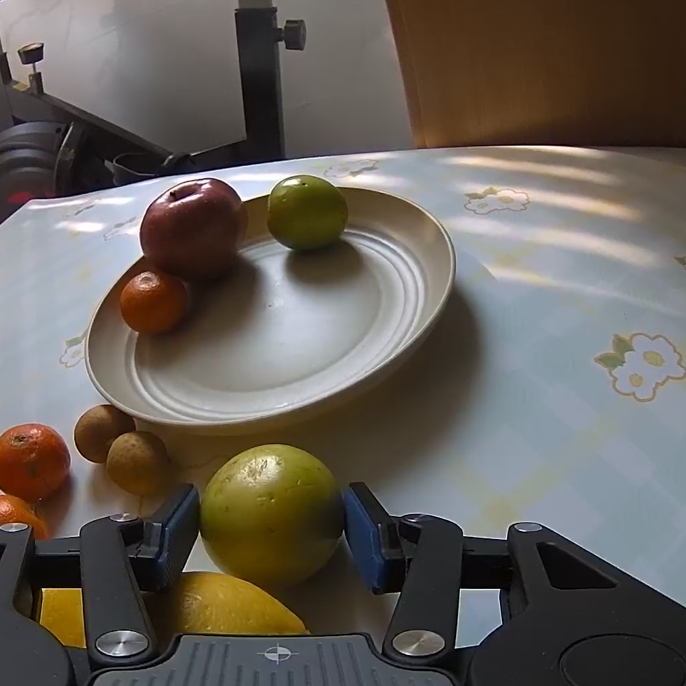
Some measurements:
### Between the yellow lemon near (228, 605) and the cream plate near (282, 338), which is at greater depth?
The cream plate.

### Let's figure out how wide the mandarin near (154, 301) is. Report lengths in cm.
4.0cm.

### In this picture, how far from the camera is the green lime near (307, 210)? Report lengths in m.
0.276m.

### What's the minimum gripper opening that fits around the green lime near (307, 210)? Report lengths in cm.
4.7cm.

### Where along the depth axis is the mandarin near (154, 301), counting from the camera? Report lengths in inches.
10.5in.

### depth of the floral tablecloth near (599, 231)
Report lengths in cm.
24.9cm.

